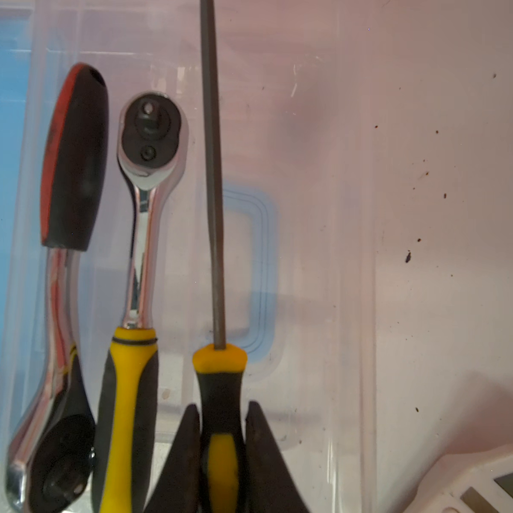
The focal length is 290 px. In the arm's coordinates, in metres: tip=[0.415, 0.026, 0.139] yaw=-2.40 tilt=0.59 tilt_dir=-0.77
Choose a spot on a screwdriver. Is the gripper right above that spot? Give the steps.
Screwdriver: pixel (225, 467)
Going straight down, the gripper lands at: (215, 420)
Error right in the picture ≈ 0.002 m
Error up in the picture ≈ -0.005 m
Picture right, in the arm's axes = (cos(yaw), sin(yaw)) = (cos(-2.40), sin(-2.40)) = (-0.737, -0.675)
Picture up, in the arm's axes = (-sin(yaw), cos(yaw)) = (0.675, -0.737)
Move = error right · picture right + error up · picture up = 0.002 · (-0.737, -0.675) + (-0.005) · (0.675, -0.737) = (-0.005, 0.002) m
Target = tip + move = (0.415, 0.026) + (-0.005, 0.002) = (0.410, 0.028) m
Length of the move = √((-0.005)² + 0.002²) = 0.005 m
Lined up (within 0.02 m)? 0.005 < 0.02, so yes
